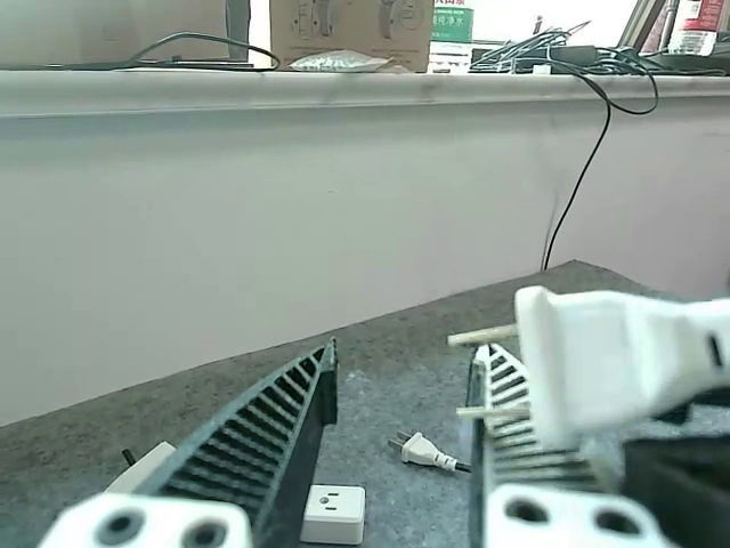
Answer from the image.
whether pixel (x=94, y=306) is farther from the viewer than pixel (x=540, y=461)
Yes
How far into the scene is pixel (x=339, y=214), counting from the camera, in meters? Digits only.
0.563
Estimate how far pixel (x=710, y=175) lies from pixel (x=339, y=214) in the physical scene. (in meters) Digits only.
0.711
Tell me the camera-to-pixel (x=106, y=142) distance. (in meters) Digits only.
0.415
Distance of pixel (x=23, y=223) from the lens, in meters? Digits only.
0.407
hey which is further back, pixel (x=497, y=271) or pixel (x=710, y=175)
pixel (x=710, y=175)
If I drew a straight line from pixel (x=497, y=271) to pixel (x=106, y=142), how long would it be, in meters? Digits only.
0.502
